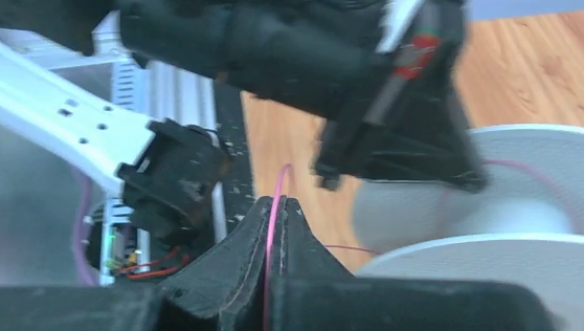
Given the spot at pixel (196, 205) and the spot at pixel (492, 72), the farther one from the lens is the spot at pixel (492, 72).
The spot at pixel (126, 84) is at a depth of 23 inches.
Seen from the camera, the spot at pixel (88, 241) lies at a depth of 19 inches.
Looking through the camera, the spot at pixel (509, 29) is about 26 inches away.
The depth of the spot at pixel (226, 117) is 22 inches.
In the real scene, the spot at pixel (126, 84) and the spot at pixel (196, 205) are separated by 12 inches, point to point.
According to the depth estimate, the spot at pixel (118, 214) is 19 inches from the camera.
